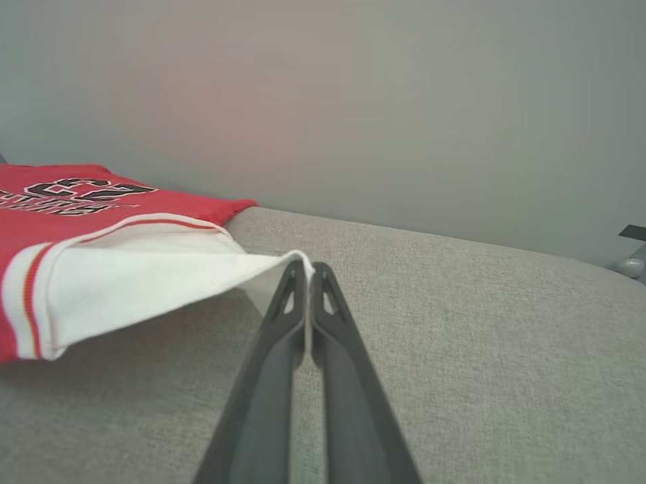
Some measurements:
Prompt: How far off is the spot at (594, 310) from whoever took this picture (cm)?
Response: Estimated at 25 centimeters.

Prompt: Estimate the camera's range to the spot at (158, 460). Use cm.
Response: The depth is 15 centimeters.

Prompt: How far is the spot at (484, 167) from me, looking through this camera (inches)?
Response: It's roughly 16 inches from the lens.

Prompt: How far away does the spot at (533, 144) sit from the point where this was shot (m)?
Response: Approximately 0.38 meters.

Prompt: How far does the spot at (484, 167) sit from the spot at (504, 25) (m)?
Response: It comes to 0.15 meters.

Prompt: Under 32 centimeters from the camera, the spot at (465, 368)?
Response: yes

